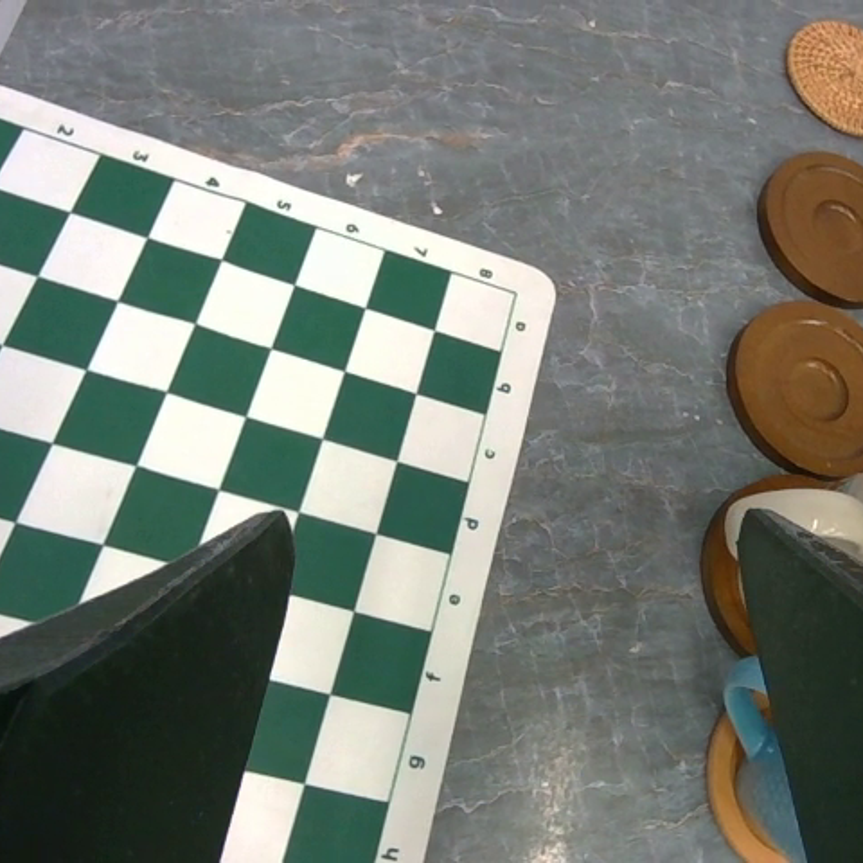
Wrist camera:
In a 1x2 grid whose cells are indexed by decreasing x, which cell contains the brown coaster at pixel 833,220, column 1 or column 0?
column 0
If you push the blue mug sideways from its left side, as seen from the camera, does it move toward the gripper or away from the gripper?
away from the gripper
